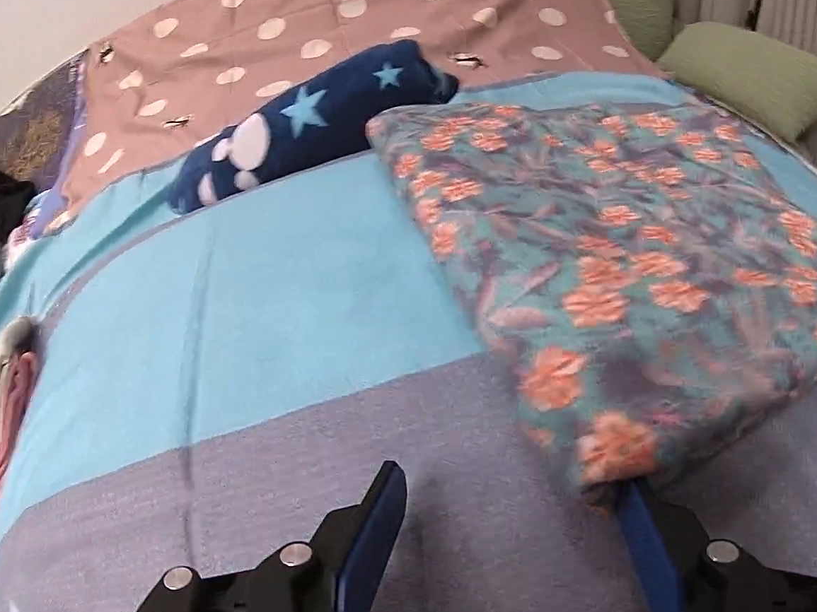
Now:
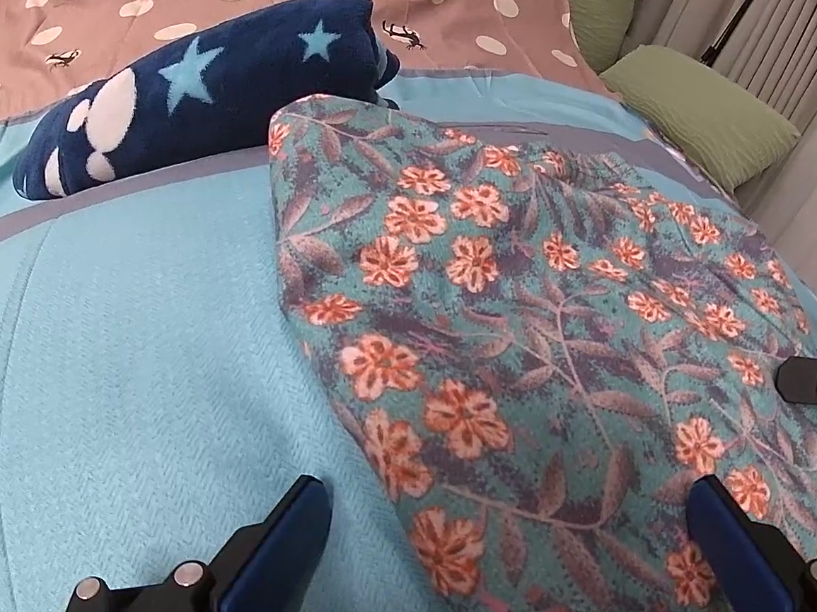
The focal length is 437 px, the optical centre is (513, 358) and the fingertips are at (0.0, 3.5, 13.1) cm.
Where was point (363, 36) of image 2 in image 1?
[417, 66]
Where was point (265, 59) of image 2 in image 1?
[356, 92]
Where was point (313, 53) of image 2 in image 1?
[386, 83]
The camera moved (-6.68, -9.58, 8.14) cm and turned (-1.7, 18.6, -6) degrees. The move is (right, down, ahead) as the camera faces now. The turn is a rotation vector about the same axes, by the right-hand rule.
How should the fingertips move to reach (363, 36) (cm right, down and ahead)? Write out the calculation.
In image 1: (417, 66)
Lens distortion: too large to triangulate
Depth ≈ 20.1 cm
Right of the camera ≈ -9.2 cm
Down from the camera ≈ -19.7 cm
From the fingertips = (right, down, depth) − fingertips = (-9.2, -19.7, 20.1) − (0.0, 3.5, 13.1) = (-9.2, -23.2, 7.0) cm
Would the fingertips close on that exact spot? no
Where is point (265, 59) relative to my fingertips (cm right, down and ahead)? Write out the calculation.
In image 1: (356, 92)
Lens distortion: too large to triangulate
Depth ≈ 18.2 cm
Right of the camera ≈ -14.8 cm
Down from the camera ≈ -17.8 cm
From the fingertips = (right, down, depth) − fingertips = (-14.8, -17.8, 18.2) − (0.0, 3.5, 13.1) = (-14.8, -21.3, 5.1) cm
Would the fingertips close on that exact spot? no
